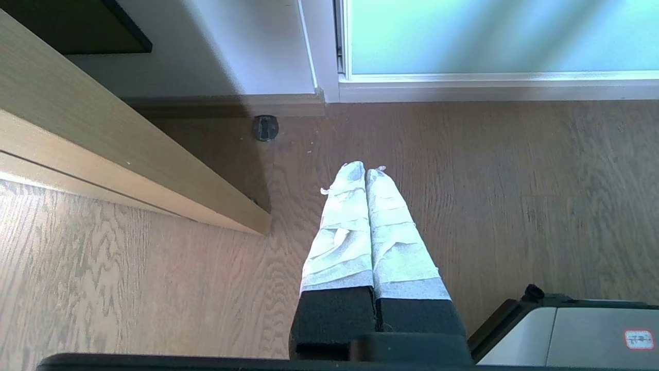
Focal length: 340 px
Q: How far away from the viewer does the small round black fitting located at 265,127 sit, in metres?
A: 0.763 metres
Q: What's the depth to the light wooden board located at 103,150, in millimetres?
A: 232 millimetres
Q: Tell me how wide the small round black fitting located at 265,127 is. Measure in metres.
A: 0.060 metres
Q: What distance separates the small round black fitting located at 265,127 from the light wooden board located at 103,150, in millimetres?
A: 544 millimetres
